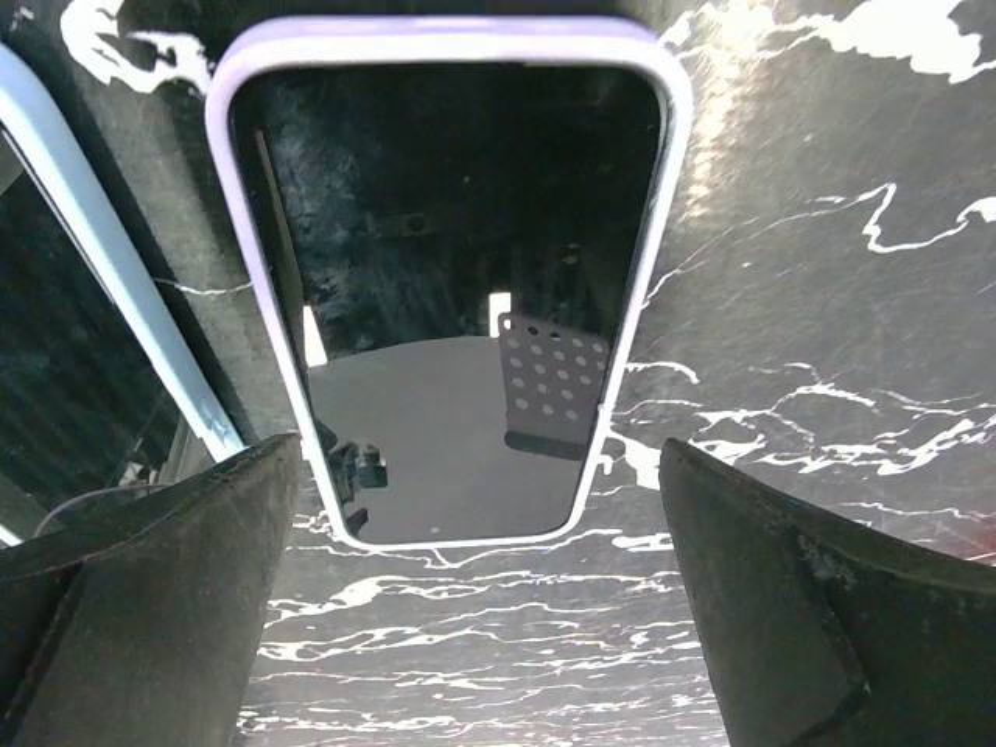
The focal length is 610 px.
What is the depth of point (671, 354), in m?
0.154
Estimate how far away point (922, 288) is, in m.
0.143
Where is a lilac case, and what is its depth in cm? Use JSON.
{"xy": [313, 39], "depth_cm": 8.4}
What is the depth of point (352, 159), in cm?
9.8
